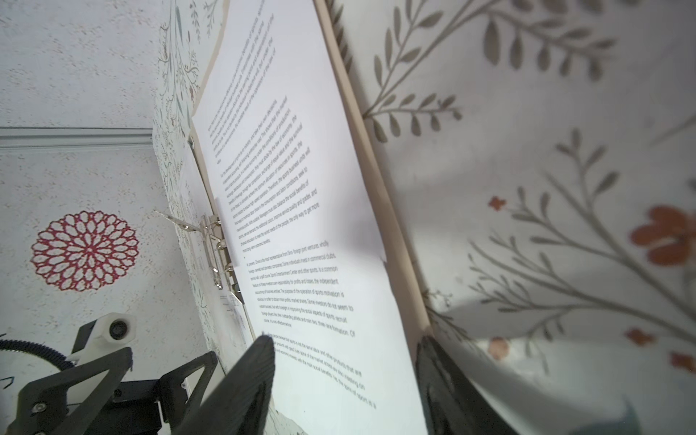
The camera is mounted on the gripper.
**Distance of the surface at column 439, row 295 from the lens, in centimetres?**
about 8.9 centimetres

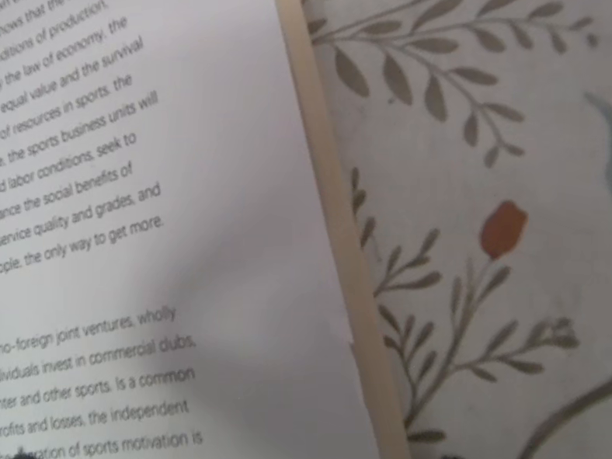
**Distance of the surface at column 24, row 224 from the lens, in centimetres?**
about 12.4 centimetres

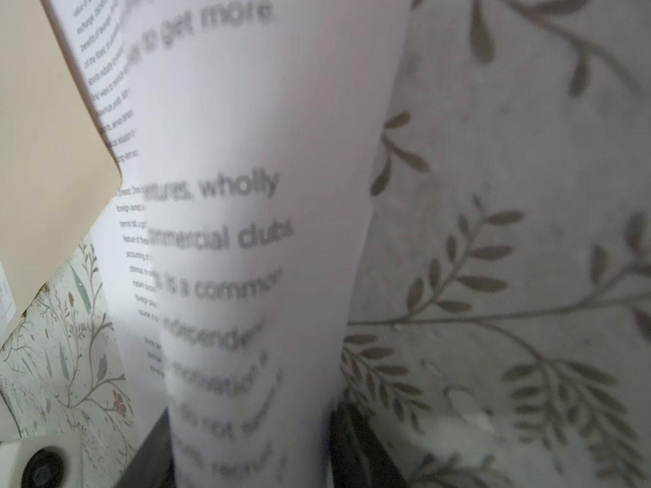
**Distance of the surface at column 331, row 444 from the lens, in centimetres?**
about 9.4 centimetres

